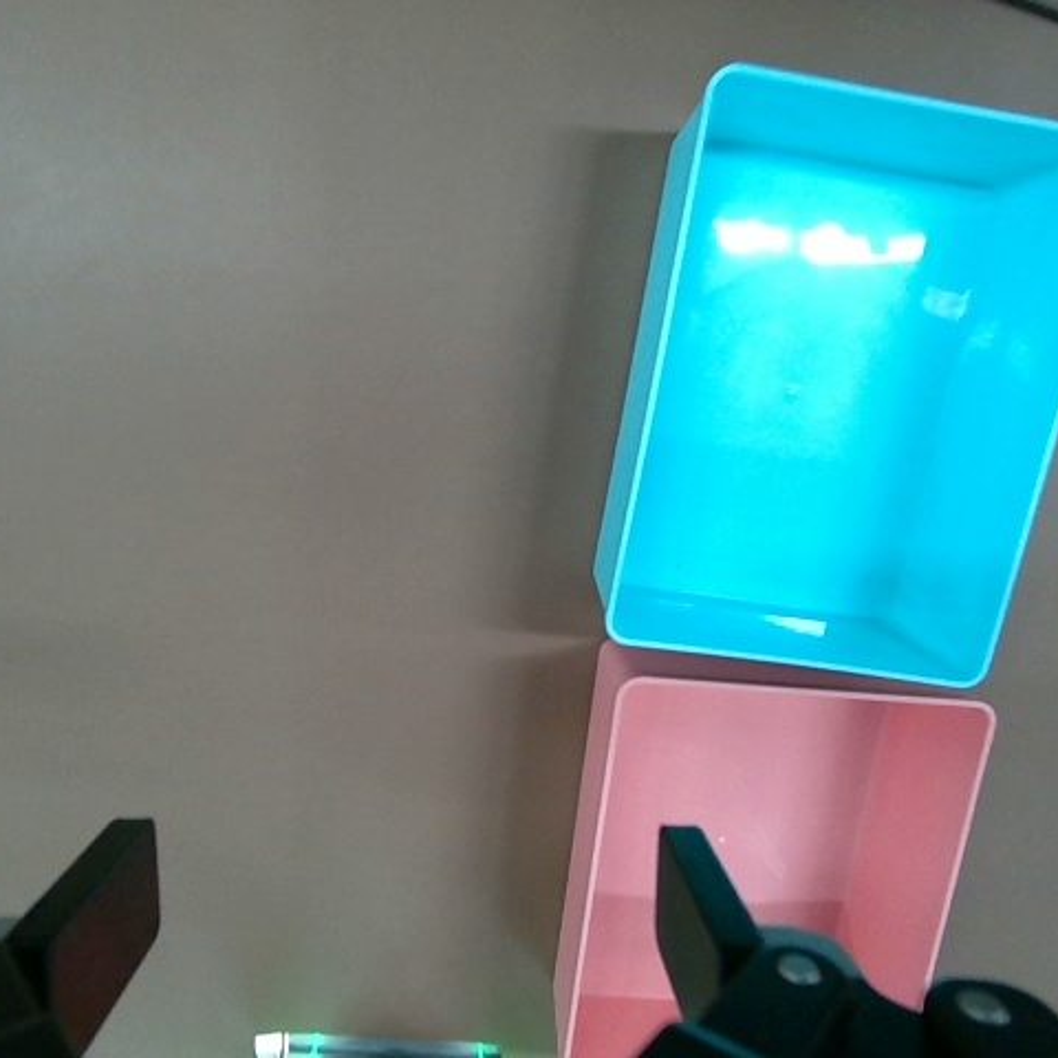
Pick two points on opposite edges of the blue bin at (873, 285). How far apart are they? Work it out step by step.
Physical span ≈ 30.9 cm
Opposite edges: (811, 664), (915, 98)
Span in the image = √((915 - 811)² + (664 - 98)²) = 575 px
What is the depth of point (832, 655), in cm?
51.6
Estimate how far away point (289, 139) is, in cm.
48.0
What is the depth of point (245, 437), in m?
0.522
